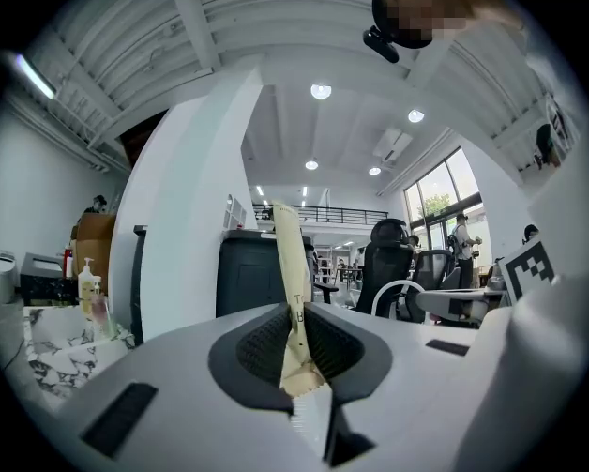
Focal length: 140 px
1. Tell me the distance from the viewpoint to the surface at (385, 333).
5.6 centimetres
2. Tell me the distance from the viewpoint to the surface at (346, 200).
651.9 centimetres
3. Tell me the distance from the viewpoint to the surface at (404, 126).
332.5 centimetres
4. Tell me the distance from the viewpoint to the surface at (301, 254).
11.1 centimetres
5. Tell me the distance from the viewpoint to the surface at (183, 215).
39.6 centimetres
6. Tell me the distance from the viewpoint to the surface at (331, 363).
7.2 centimetres
